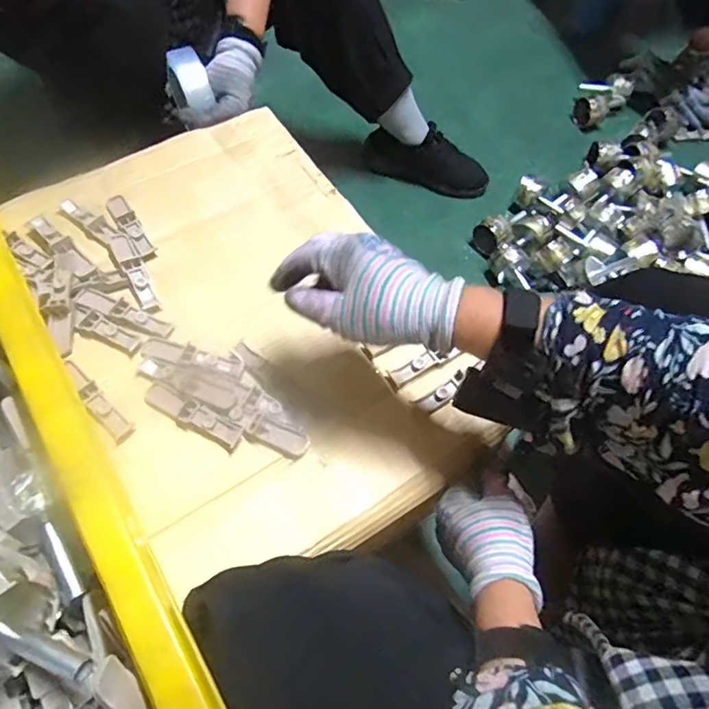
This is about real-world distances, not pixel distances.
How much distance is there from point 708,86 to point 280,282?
116.2cm

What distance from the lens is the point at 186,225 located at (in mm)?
576

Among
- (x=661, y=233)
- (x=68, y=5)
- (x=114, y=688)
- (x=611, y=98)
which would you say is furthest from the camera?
(x=611, y=98)

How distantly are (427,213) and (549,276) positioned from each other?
27.7 cm

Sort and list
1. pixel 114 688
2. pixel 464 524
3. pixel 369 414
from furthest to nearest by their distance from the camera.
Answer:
1. pixel 369 414
2. pixel 464 524
3. pixel 114 688

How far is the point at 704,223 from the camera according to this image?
3.000 ft

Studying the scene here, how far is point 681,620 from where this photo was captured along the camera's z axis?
37.2 centimetres

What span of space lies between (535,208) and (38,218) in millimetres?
787

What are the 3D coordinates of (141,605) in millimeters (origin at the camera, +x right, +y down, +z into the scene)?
(-121, 143, 294)

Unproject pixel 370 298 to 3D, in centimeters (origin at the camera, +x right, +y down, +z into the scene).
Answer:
(1.1, -3.8, 34.9)

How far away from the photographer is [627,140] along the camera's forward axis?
1.010 meters

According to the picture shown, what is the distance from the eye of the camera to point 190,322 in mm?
507

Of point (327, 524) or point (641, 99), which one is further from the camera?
point (641, 99)

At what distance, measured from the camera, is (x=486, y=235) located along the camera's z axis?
0.888 meters

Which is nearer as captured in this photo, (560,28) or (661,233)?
(661,233)

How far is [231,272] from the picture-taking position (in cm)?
55.1

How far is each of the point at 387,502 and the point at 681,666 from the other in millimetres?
216

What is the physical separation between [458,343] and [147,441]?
10.96 inches

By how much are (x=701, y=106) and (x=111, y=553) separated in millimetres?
1332

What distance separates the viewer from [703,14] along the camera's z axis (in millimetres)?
1133

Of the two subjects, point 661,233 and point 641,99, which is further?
point 641,99

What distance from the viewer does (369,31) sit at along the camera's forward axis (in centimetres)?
83.5

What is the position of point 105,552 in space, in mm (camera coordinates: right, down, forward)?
(-148, 118, 307)
